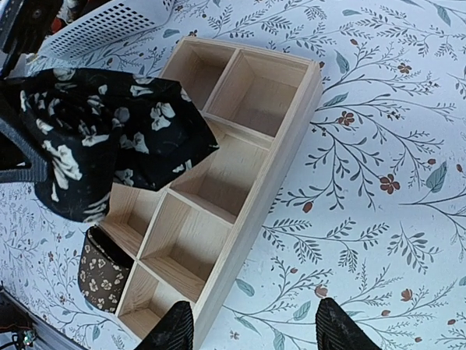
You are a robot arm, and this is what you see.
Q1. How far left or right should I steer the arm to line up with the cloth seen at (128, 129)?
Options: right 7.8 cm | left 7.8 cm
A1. left 7.8 cm

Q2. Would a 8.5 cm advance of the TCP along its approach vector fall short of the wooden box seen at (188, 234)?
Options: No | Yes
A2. Yes

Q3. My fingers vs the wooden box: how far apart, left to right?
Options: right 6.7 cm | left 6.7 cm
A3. left 6.7 cm

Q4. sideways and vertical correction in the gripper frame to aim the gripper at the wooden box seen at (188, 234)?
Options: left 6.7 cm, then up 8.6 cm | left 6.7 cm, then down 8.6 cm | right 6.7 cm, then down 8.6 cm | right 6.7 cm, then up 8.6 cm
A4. left 6.7 cm, then down 8.6 cm

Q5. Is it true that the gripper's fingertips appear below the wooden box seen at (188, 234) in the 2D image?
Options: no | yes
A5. yes

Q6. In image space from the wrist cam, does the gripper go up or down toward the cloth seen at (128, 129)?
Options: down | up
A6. up

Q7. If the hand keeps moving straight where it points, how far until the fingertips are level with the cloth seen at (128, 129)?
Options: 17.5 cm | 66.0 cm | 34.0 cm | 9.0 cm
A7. 9.0 cm

